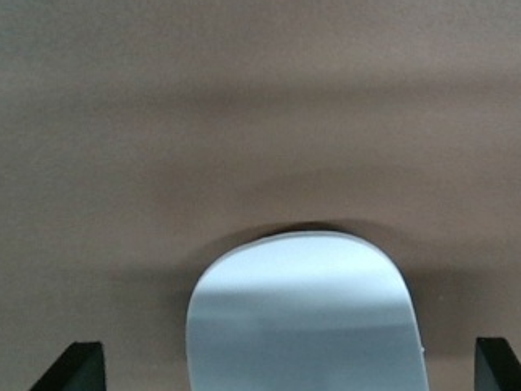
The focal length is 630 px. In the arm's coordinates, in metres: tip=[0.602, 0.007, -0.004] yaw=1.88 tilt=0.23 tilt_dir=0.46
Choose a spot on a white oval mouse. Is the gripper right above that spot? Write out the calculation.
White oval mouse: pixel (304, 338)
Spot straight below the gripper: (293, 351)
Error right in the image: about 0.003 m
Error up in the image: about 0.007 m
Image right, in the arm's axes = (cos(yaw), sin(yaw)) = (cos(1.88), sin(1.88)) = (-0.304, 0.953)
Image up, in the arm's axes = (-sin(yaw), cos(yaw)) = (-0.953, -0.304)
Move = error right * image right + error up * image up = 0.003 * (-0.304, 0.953) + 0.007 * (-0.953, -0.304) = (-0.008, 0.001) m
New position = tip + move = (0.602, 0.007) + (-0.008, 0.001) = (0.594, 0.008) m
Length of the move = sqrt((-0.008)^2 + 0.001^2) = 0.008 m
Lined up (within 0.02 m)? 0.008 < 0.02, so yes
